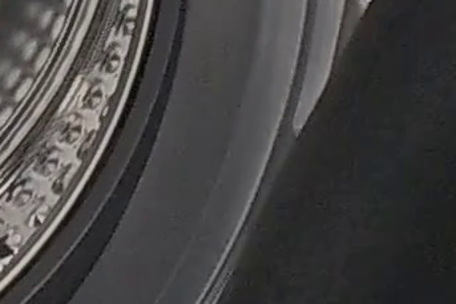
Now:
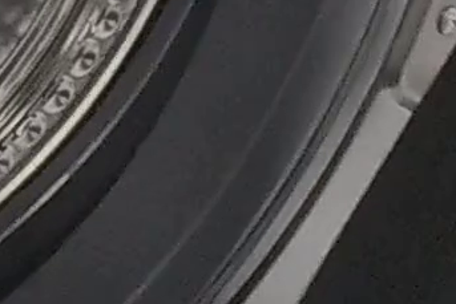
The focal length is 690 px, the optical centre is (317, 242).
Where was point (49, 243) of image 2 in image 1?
out of view
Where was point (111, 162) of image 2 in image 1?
[61, 289]
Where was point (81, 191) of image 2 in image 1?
out of view
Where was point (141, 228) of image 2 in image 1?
out of view
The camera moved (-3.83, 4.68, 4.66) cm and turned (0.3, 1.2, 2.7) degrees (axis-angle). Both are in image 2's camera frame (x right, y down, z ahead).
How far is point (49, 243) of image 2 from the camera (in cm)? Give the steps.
In image 1: out of view, so can't triangulate
Depth by eye: about 19.6 cm
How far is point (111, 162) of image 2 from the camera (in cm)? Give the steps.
In image 1: (61, 289)
Lens distortion: too large to triangulate
Depth by eye: about 19.9 cm
